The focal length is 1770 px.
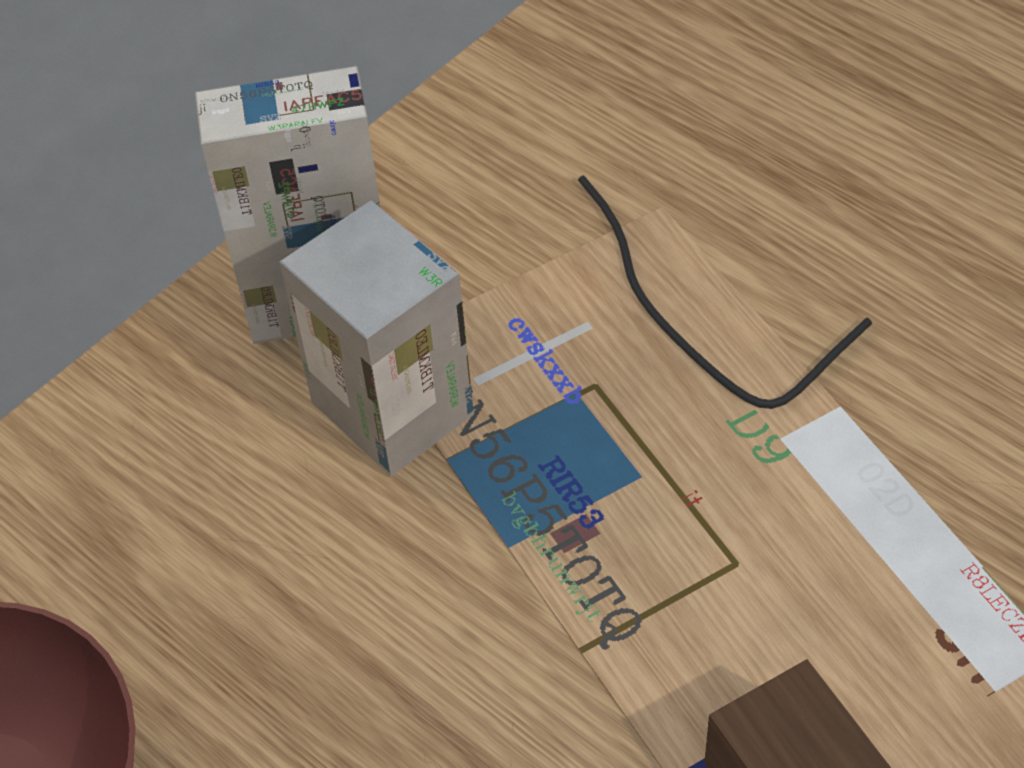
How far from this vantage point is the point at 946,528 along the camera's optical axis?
966 millimetres

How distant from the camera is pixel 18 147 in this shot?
8.215ft

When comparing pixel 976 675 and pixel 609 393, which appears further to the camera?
pixel 609 393

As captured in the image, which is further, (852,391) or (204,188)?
(204,188)

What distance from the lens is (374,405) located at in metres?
0.952

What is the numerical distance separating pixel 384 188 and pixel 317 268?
0.220 metres

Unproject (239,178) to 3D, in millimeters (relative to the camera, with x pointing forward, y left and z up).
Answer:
(955, 147, 111)

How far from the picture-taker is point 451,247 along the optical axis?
3.631 feet

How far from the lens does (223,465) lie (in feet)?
3.330

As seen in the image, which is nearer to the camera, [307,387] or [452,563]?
[452,563]

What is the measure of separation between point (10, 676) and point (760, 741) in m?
0.388

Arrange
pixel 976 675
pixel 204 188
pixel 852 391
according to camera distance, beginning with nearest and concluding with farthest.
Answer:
pixel 976 675 → pixel 852 391 → pixel 204 188

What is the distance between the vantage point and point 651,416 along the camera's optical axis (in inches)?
40.16

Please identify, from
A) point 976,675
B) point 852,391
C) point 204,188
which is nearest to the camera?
point 976,675

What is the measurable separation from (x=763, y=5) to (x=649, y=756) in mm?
569

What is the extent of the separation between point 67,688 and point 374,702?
0.158 m

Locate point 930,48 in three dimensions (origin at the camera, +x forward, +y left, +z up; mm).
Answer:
(1195, -282, 226)

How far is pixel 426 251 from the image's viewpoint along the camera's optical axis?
934 mm

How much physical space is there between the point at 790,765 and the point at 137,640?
1.162ft

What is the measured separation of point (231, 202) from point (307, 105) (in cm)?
7.1

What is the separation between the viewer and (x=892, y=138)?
1146 mm

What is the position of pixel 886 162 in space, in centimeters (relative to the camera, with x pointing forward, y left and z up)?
(113.4, -24.0, 14.2)

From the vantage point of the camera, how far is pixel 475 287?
42.77 inches
